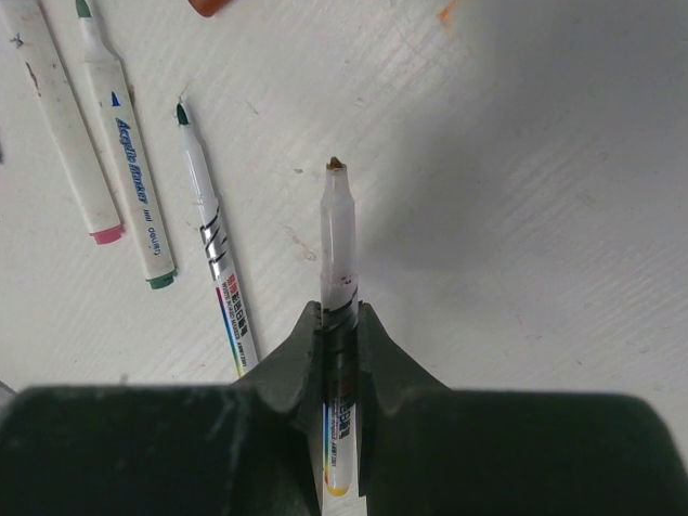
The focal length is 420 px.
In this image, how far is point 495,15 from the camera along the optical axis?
0.12 metres

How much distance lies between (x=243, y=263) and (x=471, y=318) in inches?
3.81

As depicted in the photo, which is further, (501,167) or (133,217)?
(133,217)

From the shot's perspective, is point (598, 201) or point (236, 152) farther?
point (236, 152)

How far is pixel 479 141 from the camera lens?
0.13 metres

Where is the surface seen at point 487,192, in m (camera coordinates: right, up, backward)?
(0.048, 0.022, -0.141)

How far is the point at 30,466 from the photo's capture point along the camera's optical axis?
1.21 inches

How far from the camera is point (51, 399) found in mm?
34

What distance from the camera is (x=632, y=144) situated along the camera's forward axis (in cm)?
12.3

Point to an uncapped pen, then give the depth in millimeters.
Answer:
[337,231], 111 millimeters

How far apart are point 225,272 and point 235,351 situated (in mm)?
40

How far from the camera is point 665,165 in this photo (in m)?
0.12

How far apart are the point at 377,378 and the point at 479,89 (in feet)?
0.31

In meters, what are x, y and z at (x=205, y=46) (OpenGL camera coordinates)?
(-0.047, 0.072, -0.143)

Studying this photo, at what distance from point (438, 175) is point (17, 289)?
233mm

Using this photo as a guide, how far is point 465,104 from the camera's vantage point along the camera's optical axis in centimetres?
13.0

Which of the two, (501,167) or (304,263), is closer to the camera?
(501,167)

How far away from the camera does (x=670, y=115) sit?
0.386 ft
